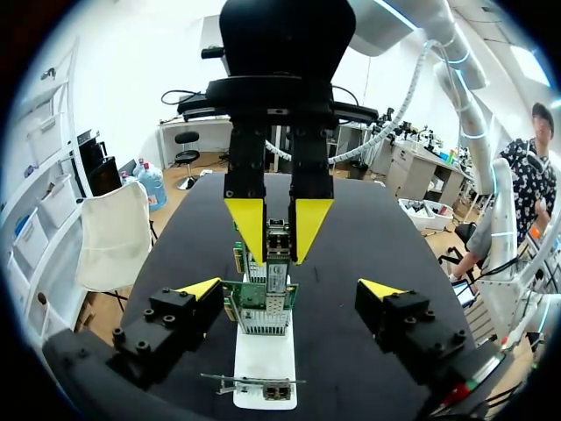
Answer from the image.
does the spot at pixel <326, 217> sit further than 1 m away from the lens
No.

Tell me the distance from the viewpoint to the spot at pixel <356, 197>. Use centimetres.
55.7 cm.

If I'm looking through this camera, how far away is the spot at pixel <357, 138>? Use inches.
99.1 in.

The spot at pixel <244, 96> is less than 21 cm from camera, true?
Yes.

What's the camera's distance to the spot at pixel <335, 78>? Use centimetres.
218.4 cm.

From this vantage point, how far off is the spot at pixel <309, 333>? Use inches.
9.1 in.

